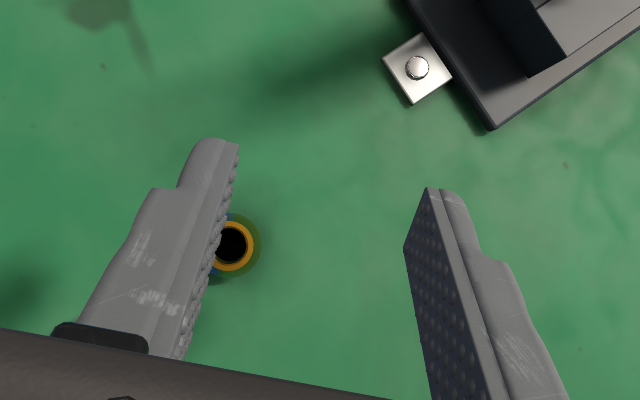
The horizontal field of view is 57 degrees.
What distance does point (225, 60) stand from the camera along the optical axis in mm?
241

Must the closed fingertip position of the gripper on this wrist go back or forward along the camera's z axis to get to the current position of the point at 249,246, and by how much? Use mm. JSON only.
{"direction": "forward", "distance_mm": 61}

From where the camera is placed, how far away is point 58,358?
0.199ft

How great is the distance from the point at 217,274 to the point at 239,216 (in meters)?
0.023

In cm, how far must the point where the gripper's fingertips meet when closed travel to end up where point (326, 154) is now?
9.3

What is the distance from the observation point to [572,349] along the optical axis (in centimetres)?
25.3

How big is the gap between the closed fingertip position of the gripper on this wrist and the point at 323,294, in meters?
0.096

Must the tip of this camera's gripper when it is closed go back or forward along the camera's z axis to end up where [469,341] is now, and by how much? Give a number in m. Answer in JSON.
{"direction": "back", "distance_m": 0.051}

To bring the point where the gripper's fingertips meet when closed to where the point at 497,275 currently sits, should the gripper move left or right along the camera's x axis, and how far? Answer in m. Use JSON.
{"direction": "right", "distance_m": 0.035}

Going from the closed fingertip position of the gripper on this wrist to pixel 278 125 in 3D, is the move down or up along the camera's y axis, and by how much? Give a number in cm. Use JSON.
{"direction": "up", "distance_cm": 3.0}

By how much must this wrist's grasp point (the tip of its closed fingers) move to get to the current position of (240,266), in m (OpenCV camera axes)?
(-0.030, 0.025, 0.060)

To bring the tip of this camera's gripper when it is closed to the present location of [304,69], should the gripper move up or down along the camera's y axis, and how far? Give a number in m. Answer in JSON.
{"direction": "up", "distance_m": 0.054}

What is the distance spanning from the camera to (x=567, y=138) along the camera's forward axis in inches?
10.18

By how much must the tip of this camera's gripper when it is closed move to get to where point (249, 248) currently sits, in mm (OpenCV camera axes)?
(-27, 18, 61)

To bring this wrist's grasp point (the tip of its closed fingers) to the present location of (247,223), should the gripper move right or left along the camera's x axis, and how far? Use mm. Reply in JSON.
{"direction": "left", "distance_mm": 28}

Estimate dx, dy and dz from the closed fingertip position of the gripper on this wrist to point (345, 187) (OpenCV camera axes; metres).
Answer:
(0.009, -0.005, 0.091)

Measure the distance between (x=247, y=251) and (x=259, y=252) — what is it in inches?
0.48

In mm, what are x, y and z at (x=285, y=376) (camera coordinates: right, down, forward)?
(-14, 71, 236)

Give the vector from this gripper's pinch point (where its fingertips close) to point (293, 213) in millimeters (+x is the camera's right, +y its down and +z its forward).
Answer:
(-12, 6, 88)
